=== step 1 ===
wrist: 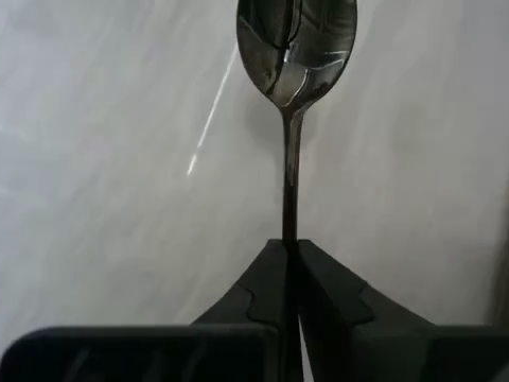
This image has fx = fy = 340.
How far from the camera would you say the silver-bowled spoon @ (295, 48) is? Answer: Somewhere near 9.3 centimetres.
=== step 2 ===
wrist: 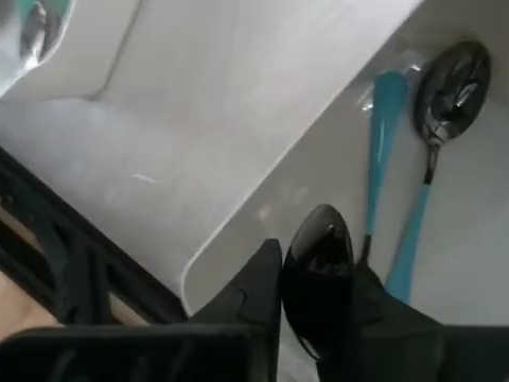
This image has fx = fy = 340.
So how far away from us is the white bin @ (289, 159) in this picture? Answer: It's about 22.8 centimetres away.
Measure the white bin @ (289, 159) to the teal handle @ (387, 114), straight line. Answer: Just about 6.7 centimetres.
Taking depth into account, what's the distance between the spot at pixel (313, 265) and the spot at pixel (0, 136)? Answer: I'd say 28.9 centimetres.
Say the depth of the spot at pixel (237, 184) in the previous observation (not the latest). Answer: Somewhere near 13.7 centimetres.
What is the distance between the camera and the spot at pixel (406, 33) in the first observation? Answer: Close to 14.8 centimetres.
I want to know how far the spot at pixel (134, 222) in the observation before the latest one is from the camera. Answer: The camera is 13.5 centimetres from the spot at pixel (134, 222) in the observation before the latest one.
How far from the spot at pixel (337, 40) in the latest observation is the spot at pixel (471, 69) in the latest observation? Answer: About 7.5 centimetres.
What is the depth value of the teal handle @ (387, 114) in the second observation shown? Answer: It's about 20.5 centimetres away.
